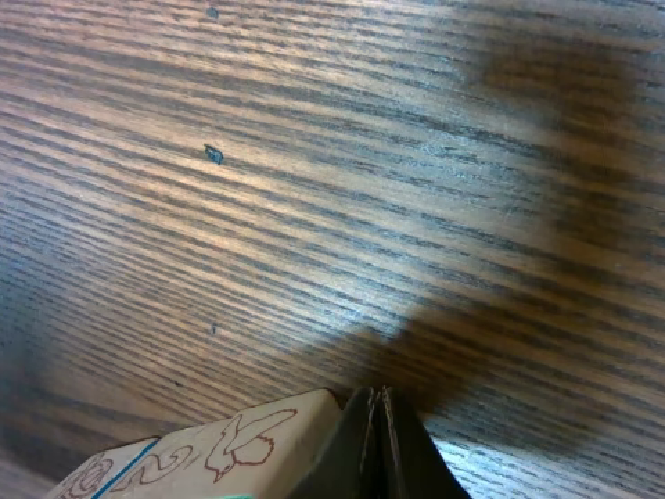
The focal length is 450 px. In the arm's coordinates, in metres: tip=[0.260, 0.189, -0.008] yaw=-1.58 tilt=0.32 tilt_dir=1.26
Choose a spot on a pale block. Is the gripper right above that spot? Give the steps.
Pale block: at (214, 444)
Going straight down, the gripper lands at: (378, 403)
Error right in the image ≈ -0.036 m
Error up in the image ≈ -0.012 m
Image right, in the arm's axes = (cos(yaw), sin(yaw)) = (cos(-1.58), sin(-1.58)) = (-0.009, -1.000)
Image up, in the arm's axes = (-sin(yaw), cos(yaw)) = (1.000, -0.009)
Move = error right * image right + error up * image up = -0.036 * (-0.009, -1.000) + (-0.012) * (1.000, -0.009) = (-0.012, 0.036) m
Target = tip + move = (0.260, 0.189) + (-0.012, 0.036) = (0.248, 0.225) m
Length of the move = sqrt((-0.012)^2 + 0.036^2) = 0.038 m
Lined up (within 0.02 m)? 0.038 >= 0.02, so no
